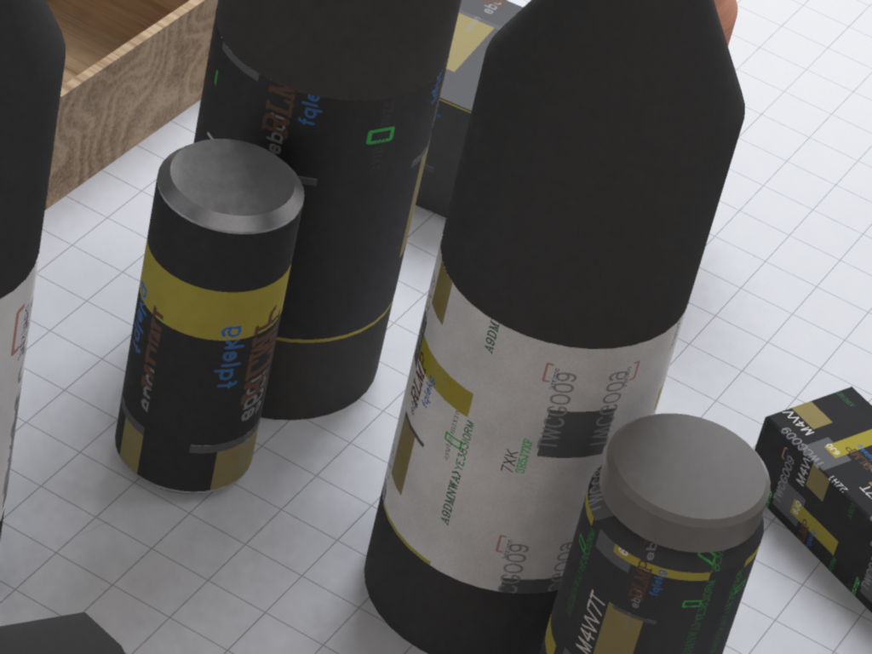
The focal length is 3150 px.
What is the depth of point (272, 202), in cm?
111.5
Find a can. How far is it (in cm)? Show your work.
Location: (207, 314)
Edge pixels: (170, 490), (239, 140)
Span in pixels = √((239 − 170)² + (490 − 140)²) = 357 px
Real span ≈ 13.9 cm
Depth = focal length × real span ÷ span in pixels = 3150 × 13.9 ÷ 357 = 122.6 cm
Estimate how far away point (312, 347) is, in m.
1.21
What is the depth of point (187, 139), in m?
1.36
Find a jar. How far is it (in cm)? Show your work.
Location: (662, 542)
Edge pixels: (577, 523), (750, 573)
Span in pixels = √((750 − 577)² + (573 − 523)²) = 180 px
Real span ≈ 5.9 cm
Depth = focal length × real span ÷ span in pixels = 3150 × 5.9 ÷ 180 = 103.2 cm
